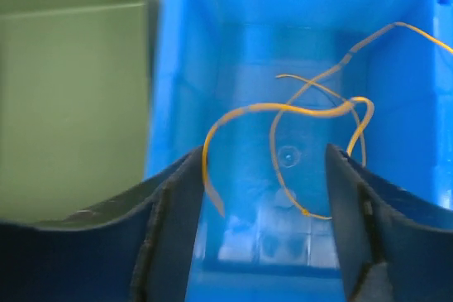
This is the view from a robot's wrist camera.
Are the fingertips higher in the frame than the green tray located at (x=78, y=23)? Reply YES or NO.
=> NO
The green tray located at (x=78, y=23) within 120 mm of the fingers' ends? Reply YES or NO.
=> NO
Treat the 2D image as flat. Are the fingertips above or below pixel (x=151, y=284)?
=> above
